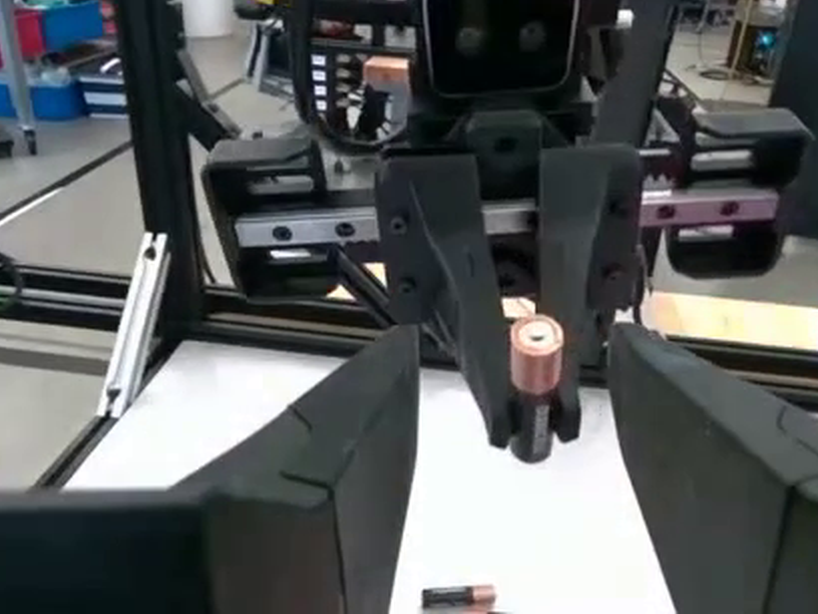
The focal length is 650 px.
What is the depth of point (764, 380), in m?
0.581
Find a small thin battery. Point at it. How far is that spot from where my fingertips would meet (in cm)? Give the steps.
Where the fingertips would meet: pixel (515, 359), depth ≈ 10.9 cm
Small thin battery: pixel (538, 332), depth ≈ 14.2 cm
Forward = object depth - fingertip depth = 14.2 - 10.9 = 3.3 cm
Right of the fingertips ≈ 0.8 cm
Down from the fingertips ≈ 0.0 cm
Distance = √(forward² + right² + down²) = √(3.3² + 0.8² + 0.0²) = 3.4 cm
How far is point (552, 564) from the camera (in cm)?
41.0
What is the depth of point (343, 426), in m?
0.070
